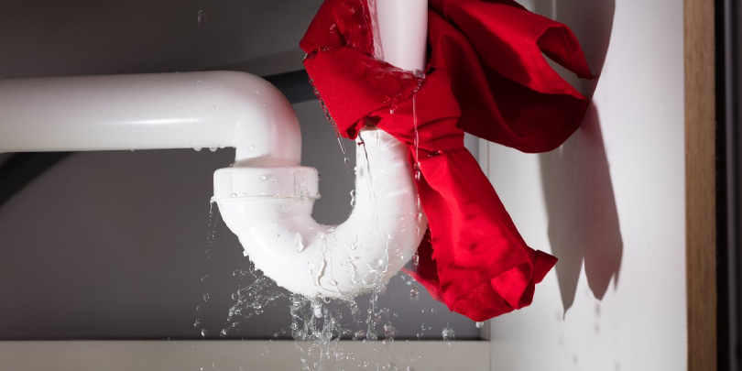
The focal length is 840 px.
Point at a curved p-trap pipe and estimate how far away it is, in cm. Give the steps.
Pixel: (313, 243)
Edges: (227, 224), (425, 219)
Size in the image = √((425 − 227)² + (224 − 219)²) = 198 px
Physical size ≈ 11.2 cm
Distance = focal length × physical size / size in the image = 840 × 11.2 / 198 = 47.5 cm
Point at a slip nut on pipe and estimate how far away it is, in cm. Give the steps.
Pixel: (266, 182)
Edges: (213, 184), (318, 181)
Size in the image = √((318 − 213)² + (184 − 181)²) = 105 px
Physical size ≈ 6.0 cm
Distance = focal length × physical size / size in the image = 840 × 6.0 / 105 = 48.0 cm
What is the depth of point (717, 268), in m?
0.316
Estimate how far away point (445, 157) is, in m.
0.421
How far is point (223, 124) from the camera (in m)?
0.503
